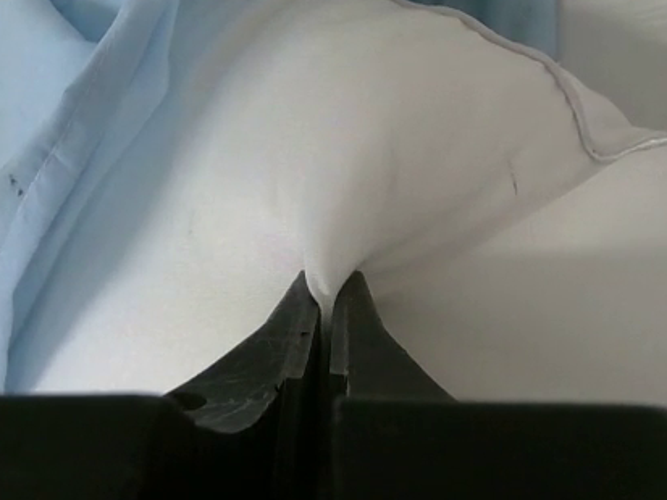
How far away does the surface at <362, 171> sit from the point where this was shot?
A: 33 centimetres
B: 7 centimetres
C: 15 centimetres
D: 3 centimetres
Answer: C
What distance separates the surface at <661, 200> from the camera?
A: 23 centimetres
B: 42 centimetres
Answer: A
What distance separates the surface at <548, 213> from the camera?
A: 11 centimetres
B: 21 centimetres
Answer: B
How far off is the surface at <548, 213> from the white pillow fabric at pixel <360, 194>?
A: 5 centimetres
B: 9 centimetres
Answer: B
Is the white pillow fabric at pixel <360, 194> more than 9.4 centimetres from where the picture was taken?
A: No
B: Yes
Answer: B
Between the surface at <375, 255> and the surface at <115, 286>, which is further from where the shot was taken?
A: the surface at <375, 255>
B: the surface at <115, 286>
Answer: B
